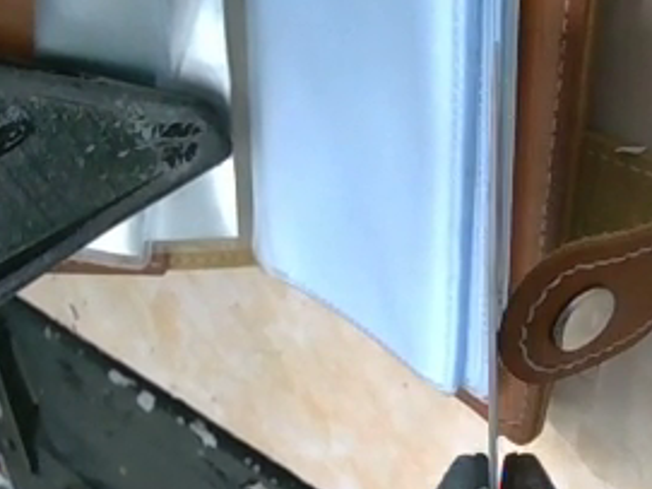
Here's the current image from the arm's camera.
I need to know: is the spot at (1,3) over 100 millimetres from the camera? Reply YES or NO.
YES

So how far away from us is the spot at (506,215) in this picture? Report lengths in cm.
15.6 centimetres

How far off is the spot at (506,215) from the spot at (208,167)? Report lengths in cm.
6.5 centimetres

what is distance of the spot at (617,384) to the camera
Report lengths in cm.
17.1 centimetres

